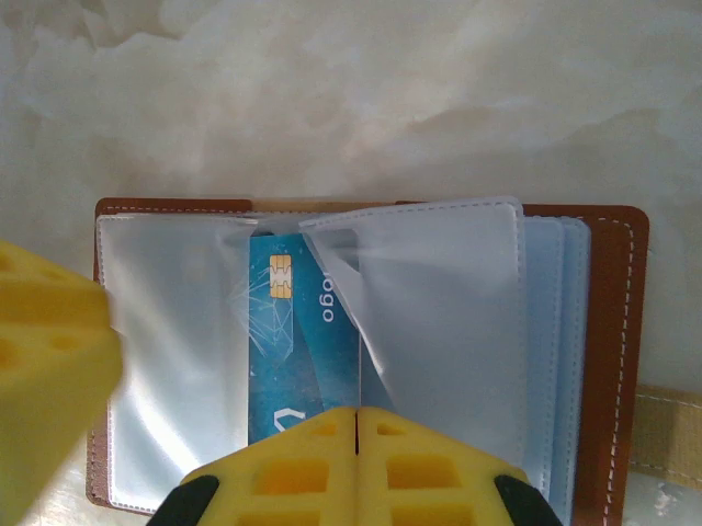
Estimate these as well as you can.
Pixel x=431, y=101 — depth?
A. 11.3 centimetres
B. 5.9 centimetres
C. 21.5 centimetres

A

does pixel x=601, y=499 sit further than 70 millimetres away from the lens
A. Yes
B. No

A

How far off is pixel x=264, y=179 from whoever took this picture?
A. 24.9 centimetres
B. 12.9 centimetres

B

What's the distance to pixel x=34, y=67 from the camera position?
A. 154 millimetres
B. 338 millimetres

A

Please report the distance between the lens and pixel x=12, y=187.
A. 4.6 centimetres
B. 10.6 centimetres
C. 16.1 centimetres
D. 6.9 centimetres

C

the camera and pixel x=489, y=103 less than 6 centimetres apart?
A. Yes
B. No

B

